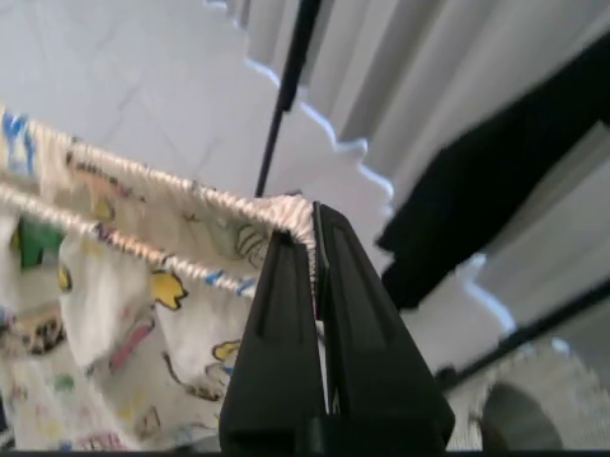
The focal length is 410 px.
Question: Please tell me the depth of the point at x=23, y=79 as seen from the camera. Answer in a sentence.
Answer: The point at x=23, y=79 has a depth from the camera of 1.39 m.

Question: Please tell me the depth of the point at x=325, y=31 as seen from the camera. Answer in a sentence.
Answer: The point at x=325, y=31 has a depth from the camera of 1.47 m.

Question: Please tell me the depth of the point at x=23, y=107 as seen from the camera. Answer in a sentence.
Answer: The point at x=23, y=107 has a depth from the camera of 1.32 m.

Question: Please tell me the depth of the point at x=294, y=158 as seen from the camera. Answer in a sentence.
Answer: The point at x=294, y=158 has a depth from the camera of 1.51 m.

